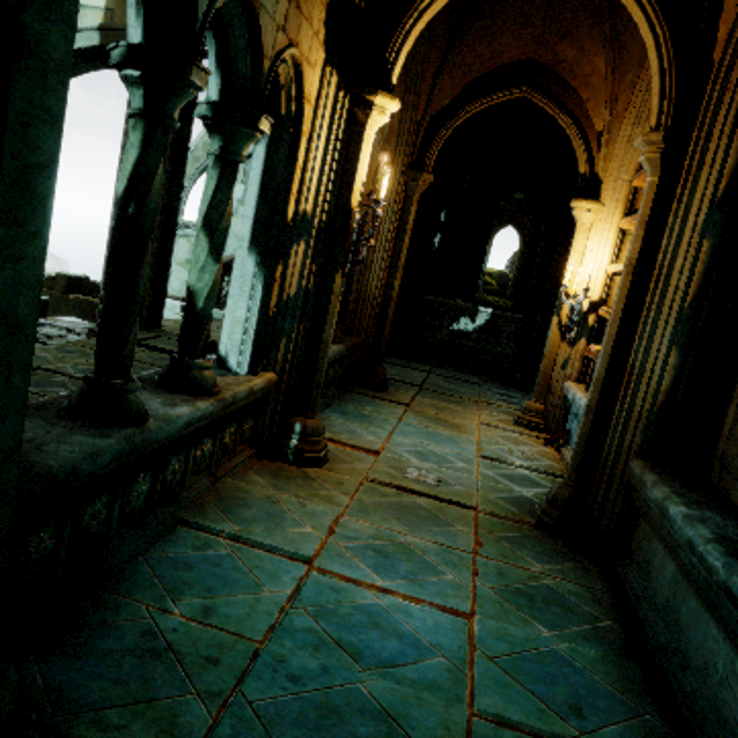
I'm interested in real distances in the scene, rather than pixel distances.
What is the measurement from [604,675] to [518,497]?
2.71m

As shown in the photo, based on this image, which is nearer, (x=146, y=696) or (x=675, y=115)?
(x=146, y=696)

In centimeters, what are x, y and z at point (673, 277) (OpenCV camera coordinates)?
(222, -68, 498)

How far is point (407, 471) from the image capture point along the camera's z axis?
6174 mm

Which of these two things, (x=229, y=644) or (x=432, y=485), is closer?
(x=229, y=644)

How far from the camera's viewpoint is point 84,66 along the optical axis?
1018 centimetres

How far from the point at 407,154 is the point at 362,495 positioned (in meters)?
5.59

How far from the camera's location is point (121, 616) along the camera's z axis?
10.0 ft

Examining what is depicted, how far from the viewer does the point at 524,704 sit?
3115 millimetres

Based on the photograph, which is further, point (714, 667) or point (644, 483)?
point (644, 483)

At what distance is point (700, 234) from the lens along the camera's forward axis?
4833mm

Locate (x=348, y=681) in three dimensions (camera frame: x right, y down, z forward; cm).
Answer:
(-10, 140, 294)

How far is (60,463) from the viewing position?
2.68m

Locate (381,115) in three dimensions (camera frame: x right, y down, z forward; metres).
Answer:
(0.09, -2.10, 5.40)

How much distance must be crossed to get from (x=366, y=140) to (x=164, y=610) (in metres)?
4.00

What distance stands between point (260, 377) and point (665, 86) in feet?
12.5

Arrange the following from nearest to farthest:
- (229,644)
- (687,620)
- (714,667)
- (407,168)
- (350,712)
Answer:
(350,712) < (229,644) < (714,667) < (687,620) < (407,168)

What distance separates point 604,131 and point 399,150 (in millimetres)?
2681

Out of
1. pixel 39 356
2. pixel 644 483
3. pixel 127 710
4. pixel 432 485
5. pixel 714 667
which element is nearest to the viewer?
pixel 127 710

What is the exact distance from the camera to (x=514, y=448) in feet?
26.4

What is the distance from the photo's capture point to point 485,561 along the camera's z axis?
469 centimetres

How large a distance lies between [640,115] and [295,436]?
600 centimetres

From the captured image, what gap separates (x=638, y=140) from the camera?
5.18m
